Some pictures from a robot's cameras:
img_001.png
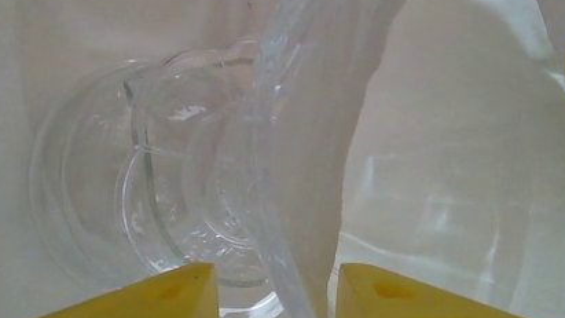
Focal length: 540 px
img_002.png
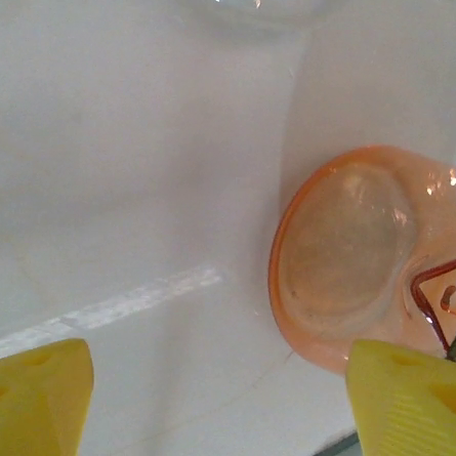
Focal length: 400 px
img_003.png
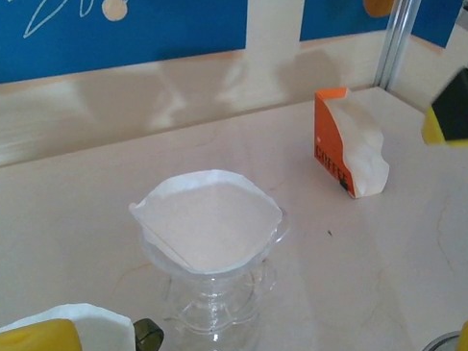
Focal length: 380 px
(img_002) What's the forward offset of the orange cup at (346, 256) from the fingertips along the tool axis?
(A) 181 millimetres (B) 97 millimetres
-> B
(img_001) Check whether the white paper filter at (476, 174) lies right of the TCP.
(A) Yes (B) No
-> A
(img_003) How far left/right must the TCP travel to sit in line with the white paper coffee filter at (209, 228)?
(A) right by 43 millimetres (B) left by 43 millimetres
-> B
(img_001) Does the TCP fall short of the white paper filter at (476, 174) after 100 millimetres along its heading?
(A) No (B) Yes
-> A
